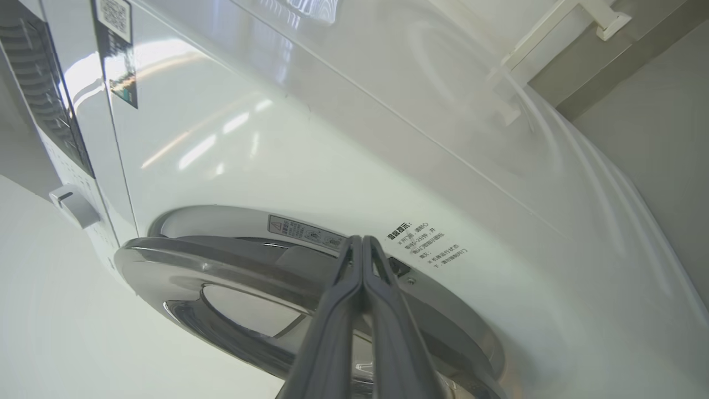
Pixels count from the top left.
- pixel <527, 378> distance from lens: 25.5cm.
- pixel <231, 280> distance from viewpoint: 18.2cm.
- depth offset pixel <197, 323> relative to pixel <252, 259>: 25.0cm.
